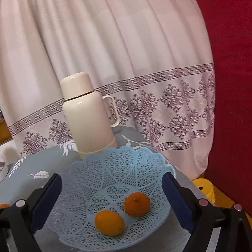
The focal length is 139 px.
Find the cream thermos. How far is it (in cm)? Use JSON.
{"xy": [86, 118], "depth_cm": 35.3}
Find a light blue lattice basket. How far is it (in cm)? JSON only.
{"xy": [113, 158], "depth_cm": 29.3}
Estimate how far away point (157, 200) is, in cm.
18.8
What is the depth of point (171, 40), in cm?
54.8
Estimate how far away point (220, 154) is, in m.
0.77
